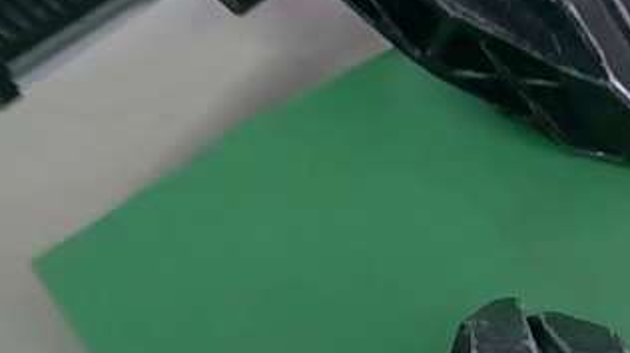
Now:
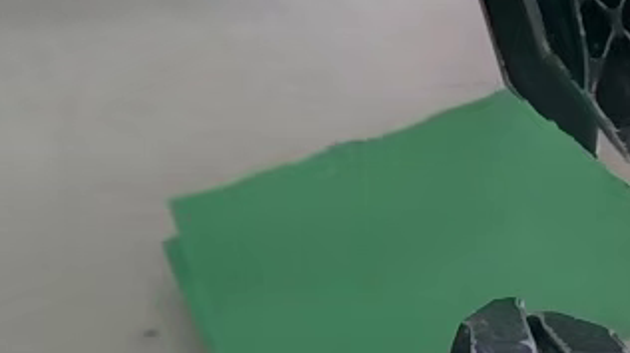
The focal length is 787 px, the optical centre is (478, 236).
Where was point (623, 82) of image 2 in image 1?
moved
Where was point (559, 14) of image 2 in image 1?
moved
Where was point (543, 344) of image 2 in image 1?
on the gripper
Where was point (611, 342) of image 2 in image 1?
on the gripper
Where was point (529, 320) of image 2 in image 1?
on the gripper
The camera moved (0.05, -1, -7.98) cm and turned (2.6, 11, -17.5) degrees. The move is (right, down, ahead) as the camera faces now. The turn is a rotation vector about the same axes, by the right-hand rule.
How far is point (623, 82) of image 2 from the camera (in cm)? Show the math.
Match in image 1: it moved, so can't triangulate
Depth ~ 15.7 cm
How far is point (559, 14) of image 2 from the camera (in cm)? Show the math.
Match in image 1: it moved, so can't triangulate
Depth ~ 15.2 cm
